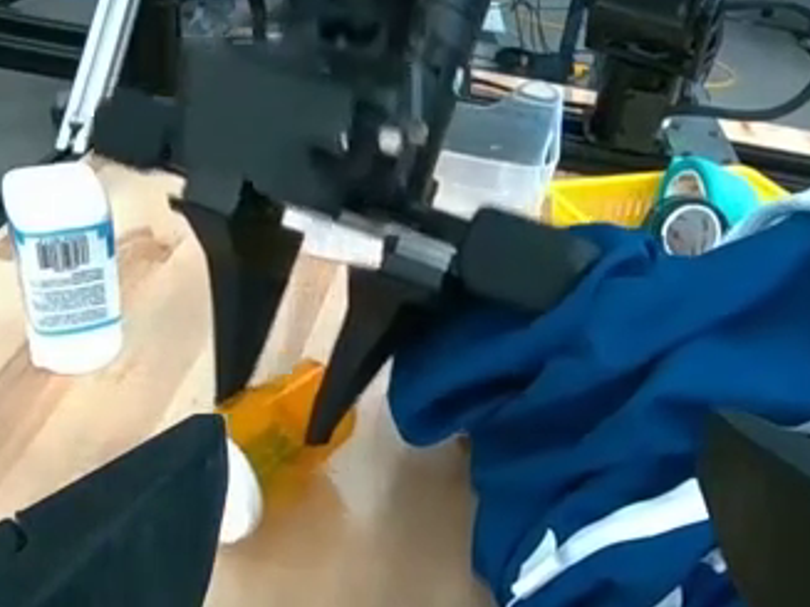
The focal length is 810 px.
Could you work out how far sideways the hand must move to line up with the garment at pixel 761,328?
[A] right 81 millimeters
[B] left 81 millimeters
[A]
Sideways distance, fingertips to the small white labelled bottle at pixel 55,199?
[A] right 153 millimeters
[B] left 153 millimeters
[B]
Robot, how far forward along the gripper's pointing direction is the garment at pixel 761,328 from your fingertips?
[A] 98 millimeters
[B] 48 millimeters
[A]
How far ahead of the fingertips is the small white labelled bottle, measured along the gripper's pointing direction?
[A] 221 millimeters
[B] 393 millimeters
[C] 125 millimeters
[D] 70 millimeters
[A]
